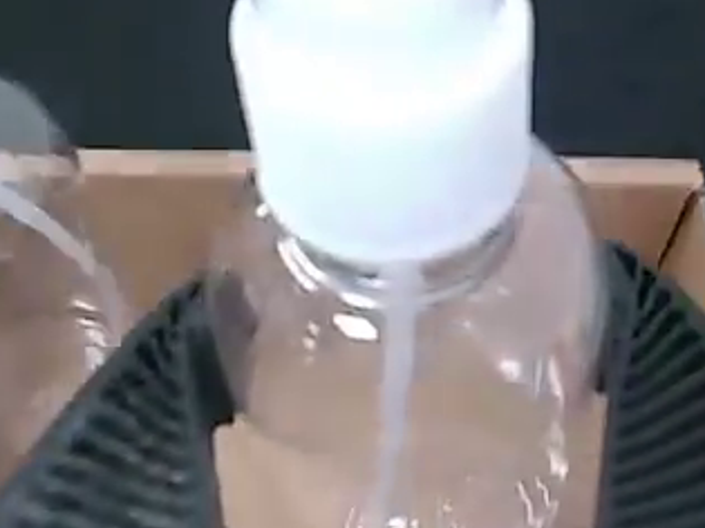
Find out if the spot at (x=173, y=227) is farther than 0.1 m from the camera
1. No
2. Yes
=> 2
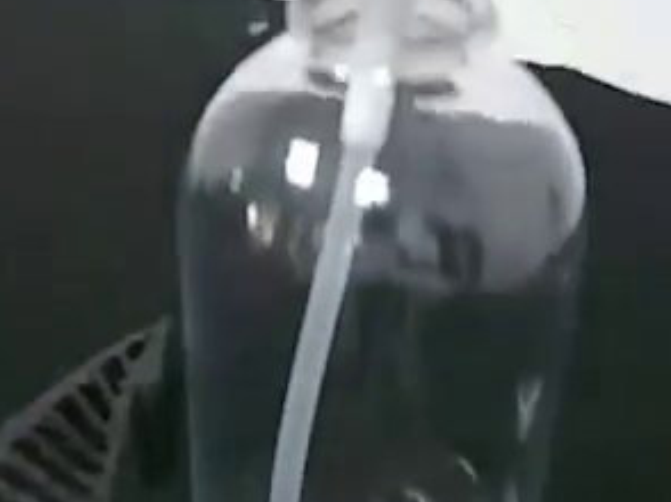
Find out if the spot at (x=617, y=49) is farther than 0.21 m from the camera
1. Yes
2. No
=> 1
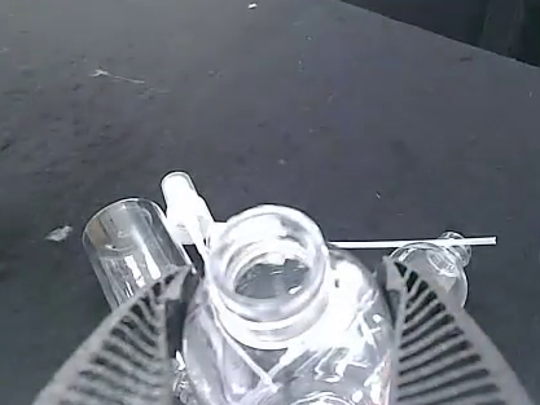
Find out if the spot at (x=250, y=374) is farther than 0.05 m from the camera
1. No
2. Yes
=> 2
